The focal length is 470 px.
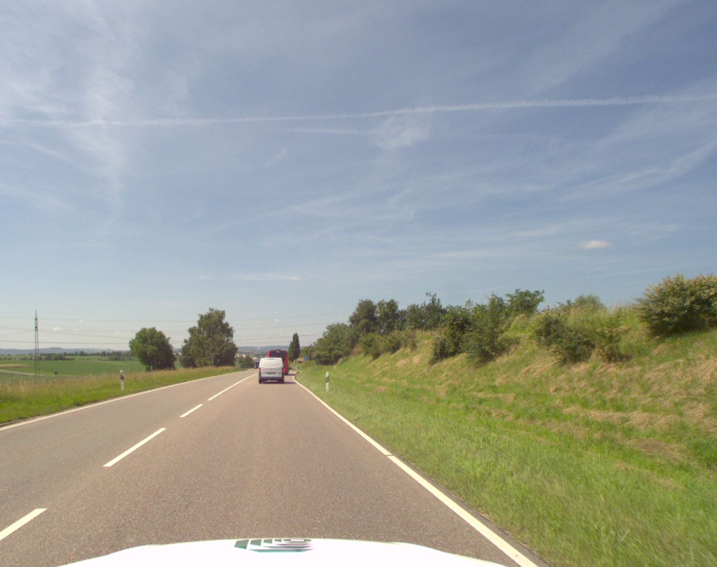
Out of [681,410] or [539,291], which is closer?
[681,410]

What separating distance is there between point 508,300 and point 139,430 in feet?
244

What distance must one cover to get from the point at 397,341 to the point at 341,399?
2067cm

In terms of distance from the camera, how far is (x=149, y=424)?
1030cm

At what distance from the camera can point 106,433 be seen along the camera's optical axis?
8.76m

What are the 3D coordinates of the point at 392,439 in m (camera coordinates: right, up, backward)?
(0.56, -2.74, -8.32)

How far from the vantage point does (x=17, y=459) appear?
631 centimetres

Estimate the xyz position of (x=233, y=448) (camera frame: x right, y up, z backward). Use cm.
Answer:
(-217, -279, -758)

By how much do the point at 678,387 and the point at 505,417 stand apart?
153 inches

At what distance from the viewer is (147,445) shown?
7701mm

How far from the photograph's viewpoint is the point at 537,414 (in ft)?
39.4

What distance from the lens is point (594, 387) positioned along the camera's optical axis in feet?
40.3

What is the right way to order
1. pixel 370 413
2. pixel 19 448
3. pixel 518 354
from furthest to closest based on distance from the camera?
pixel 518 354 > pixel 370 413 > pixel 19 448

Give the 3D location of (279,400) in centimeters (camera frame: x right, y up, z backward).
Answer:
(-315, -453, -1802)

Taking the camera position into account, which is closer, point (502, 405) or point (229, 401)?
point (502, 405)

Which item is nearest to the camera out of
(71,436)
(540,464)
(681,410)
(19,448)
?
(540,464)

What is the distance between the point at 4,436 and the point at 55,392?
10.4 meters

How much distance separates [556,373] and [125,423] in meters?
11.9

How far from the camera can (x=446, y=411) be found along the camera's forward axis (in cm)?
1395

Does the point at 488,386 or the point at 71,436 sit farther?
the point at 488,386

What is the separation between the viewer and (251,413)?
42.7 ft

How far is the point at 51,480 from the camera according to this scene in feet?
16.7

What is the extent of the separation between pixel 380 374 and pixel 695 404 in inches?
882
